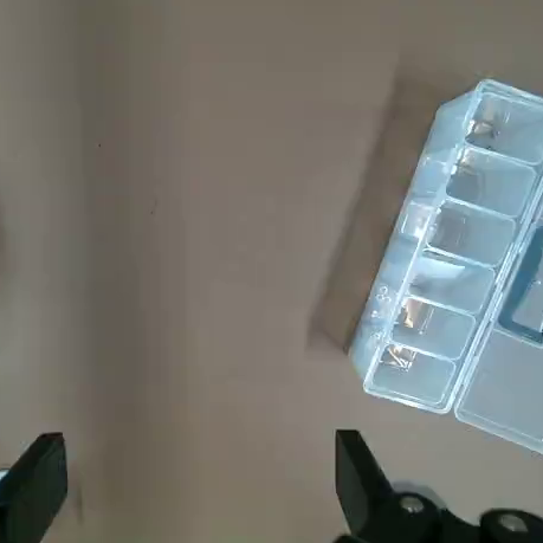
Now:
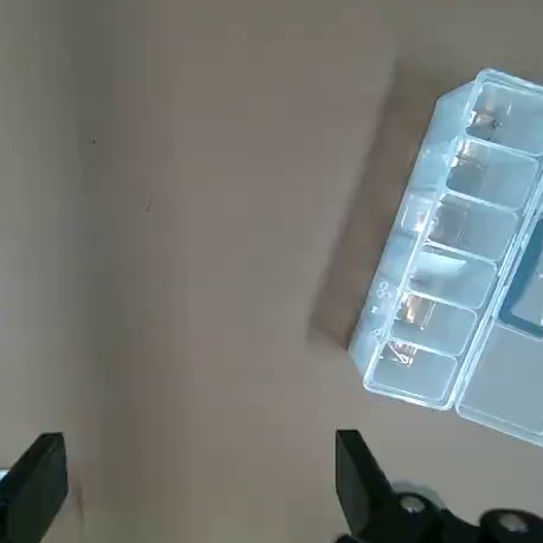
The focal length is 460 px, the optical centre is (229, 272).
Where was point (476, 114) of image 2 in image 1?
[475, 123]
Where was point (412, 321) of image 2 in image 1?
[411, 325]
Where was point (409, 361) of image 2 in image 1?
[408, 365]
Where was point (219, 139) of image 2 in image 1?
[223, 144]
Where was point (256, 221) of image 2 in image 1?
[258, 226]
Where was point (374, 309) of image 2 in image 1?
[374, 313]
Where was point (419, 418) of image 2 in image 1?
[418, 422]
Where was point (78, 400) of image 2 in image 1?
[80, 401]
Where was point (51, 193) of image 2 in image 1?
[56, 196]
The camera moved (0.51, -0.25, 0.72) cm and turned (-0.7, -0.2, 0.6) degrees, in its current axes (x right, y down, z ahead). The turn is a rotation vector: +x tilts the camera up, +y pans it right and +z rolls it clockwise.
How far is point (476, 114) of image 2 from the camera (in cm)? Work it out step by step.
Same point in image 1: (475, 123)
Lens distortion: small
With the camera's turn undone = (475, 123) rotated by (0.7, 0.2, -0.6) degrees = (476, 114)
Disparity in x = 476 - 476 = 0 px, too small to triangulate
Depth by eye ~ 53.9 cm
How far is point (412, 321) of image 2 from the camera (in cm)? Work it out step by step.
Same point in image 1: (411, 325)
Lens distortion: small
With the camera's turn undone = (411, 325) rotated by (0.7, 0.2, -0.6) degrees = (413, 317)
Disparity in y = 317 - 321 = -4 px, too small to triangulate
Depth by eye ~ 58.8 cm
